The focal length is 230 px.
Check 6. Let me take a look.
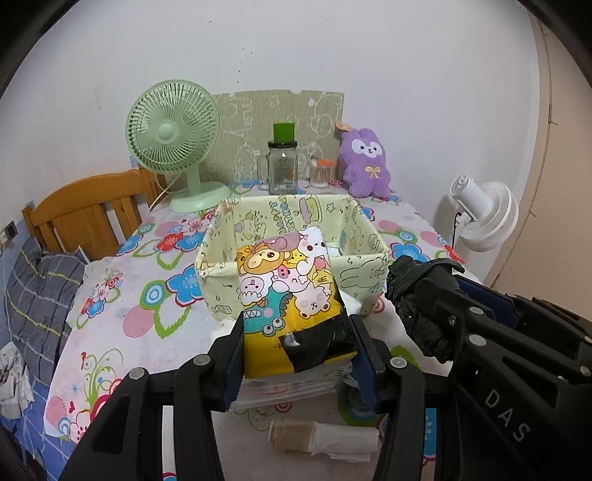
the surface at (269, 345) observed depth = 9.3 centimeters
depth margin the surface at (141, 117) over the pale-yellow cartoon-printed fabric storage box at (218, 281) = 11.0 centimeters
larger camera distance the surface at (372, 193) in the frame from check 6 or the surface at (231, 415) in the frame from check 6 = The surface at (372, 193) in the frame from check 6
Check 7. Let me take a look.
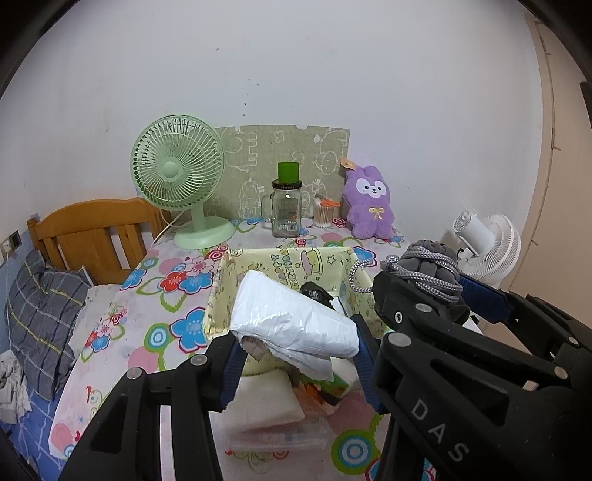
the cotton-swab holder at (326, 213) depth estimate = 62.5 centimeters
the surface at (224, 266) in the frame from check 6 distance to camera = 19.9 centimeters
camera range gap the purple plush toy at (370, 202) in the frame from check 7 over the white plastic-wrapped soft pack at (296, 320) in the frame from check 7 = 48.2 centimeters
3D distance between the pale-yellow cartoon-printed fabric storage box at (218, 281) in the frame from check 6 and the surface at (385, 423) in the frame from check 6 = 21.5 centimeters
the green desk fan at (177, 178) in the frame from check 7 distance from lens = 39.2 centimeters
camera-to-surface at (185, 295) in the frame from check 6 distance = 29.9 centimeters
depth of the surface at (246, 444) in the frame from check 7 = 17.5 centimeters
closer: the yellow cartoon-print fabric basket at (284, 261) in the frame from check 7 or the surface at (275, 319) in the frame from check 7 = The surface at (275, 319) in the frame from check 7
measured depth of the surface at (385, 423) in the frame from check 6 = 16.7 centimeters
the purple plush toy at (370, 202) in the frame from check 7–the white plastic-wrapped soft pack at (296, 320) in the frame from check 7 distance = 54.9 centimeters
